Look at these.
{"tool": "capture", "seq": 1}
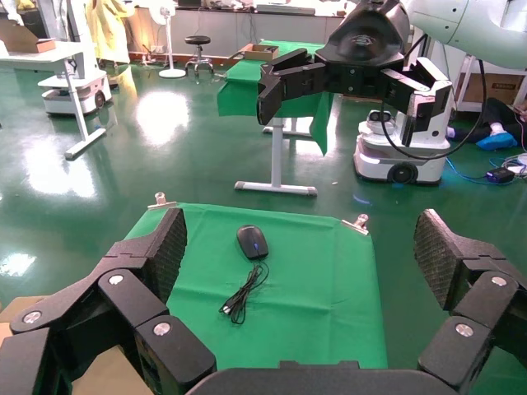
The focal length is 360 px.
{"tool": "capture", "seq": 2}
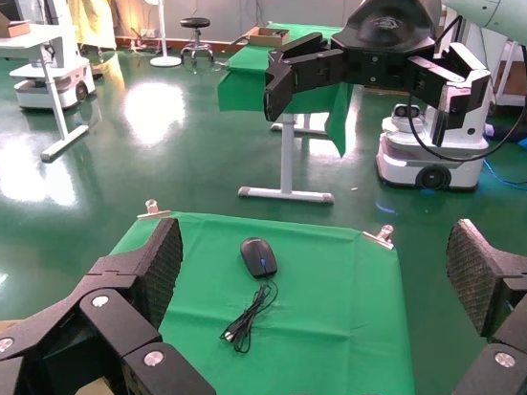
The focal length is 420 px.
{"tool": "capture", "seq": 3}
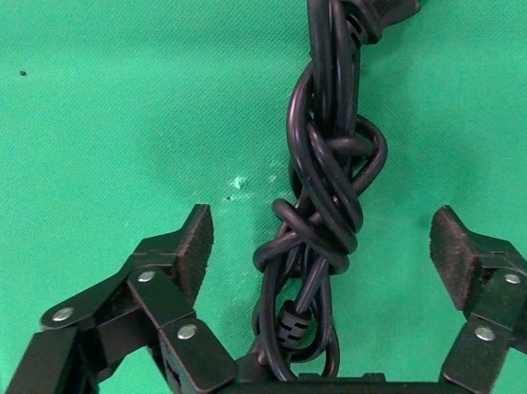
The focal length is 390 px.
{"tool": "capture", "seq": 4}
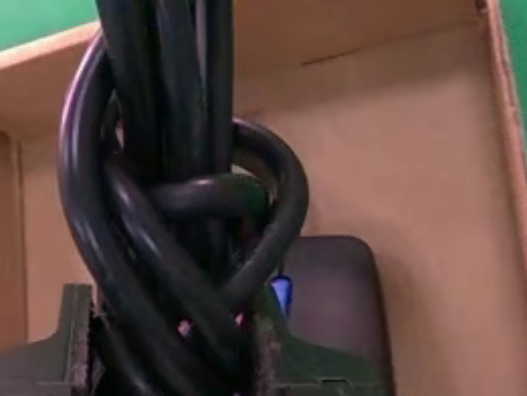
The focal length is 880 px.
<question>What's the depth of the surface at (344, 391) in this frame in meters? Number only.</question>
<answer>0.13</answer>
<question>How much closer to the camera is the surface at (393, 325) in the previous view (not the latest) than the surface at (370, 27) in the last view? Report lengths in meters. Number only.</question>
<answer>0.10</answer>
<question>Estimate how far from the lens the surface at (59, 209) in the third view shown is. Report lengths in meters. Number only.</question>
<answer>0.18</answer>
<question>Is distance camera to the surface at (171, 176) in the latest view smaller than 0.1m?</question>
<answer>Nope</answer>
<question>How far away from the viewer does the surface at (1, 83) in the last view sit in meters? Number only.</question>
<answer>0.31</answer>
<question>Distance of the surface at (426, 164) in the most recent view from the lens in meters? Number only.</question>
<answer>0.28</answer>
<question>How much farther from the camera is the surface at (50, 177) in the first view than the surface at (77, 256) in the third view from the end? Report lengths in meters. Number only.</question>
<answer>0.54</answer>
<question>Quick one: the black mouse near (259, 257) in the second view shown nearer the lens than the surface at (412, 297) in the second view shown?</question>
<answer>Yep</answer>
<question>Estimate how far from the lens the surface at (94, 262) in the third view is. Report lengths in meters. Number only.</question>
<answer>0.19</answer>
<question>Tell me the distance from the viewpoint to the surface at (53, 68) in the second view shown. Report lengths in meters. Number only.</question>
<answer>3.55</answer>
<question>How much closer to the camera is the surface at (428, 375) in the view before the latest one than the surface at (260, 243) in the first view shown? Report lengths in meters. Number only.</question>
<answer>0.63</answer>
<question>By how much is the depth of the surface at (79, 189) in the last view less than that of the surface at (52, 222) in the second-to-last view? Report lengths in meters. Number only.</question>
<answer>0.04</answer>
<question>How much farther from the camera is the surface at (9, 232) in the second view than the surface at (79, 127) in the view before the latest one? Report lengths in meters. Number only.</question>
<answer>2.03</answer>
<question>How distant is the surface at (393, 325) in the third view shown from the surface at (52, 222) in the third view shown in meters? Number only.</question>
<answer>0.17</answer>
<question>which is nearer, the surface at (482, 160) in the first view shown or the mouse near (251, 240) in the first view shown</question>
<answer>mouse near (251, 240) in the first view shown</answer>
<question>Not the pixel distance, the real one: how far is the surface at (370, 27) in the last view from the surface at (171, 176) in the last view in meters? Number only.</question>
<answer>0.15</answer>
